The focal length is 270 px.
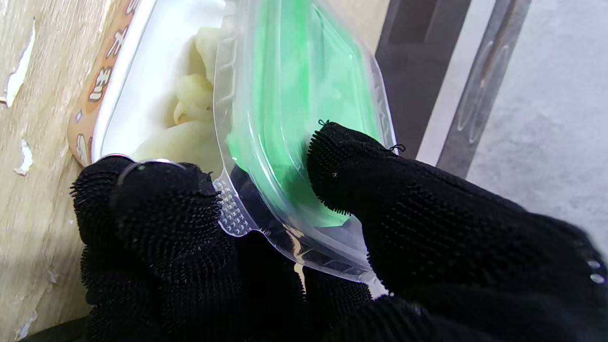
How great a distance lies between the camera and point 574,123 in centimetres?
28.7

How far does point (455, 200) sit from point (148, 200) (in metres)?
0.070

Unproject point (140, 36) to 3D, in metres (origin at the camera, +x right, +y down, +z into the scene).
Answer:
(-0.065, -0.053, 0.105)

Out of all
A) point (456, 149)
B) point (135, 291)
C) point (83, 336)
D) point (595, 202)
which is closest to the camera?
point (135, 291)

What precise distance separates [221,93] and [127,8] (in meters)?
0.076

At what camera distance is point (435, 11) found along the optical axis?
15.15 inches

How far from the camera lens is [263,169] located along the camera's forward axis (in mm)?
101

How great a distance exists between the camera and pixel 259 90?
0.105 metres

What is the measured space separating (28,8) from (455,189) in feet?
0.575

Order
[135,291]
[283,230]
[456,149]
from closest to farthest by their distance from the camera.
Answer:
[135,291], [283,230], [456,149]

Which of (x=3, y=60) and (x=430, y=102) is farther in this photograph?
(x=430, y=102)

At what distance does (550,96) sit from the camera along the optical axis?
0.302 meters

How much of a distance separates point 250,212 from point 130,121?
0.342ft

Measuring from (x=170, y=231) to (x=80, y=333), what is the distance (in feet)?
0.444

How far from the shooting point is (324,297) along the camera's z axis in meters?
0.110

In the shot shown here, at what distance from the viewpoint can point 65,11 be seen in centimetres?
12.0

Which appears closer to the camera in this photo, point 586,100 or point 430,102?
point 586,100

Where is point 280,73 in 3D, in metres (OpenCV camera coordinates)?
(-0.010, -0.039, 0.111)

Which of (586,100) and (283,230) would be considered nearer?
(283,230)

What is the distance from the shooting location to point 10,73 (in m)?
0.109

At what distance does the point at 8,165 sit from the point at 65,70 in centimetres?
5.1

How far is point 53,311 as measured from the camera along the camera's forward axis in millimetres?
142

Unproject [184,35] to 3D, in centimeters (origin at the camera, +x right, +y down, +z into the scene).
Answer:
(-7.4, -8.3, 16.5)
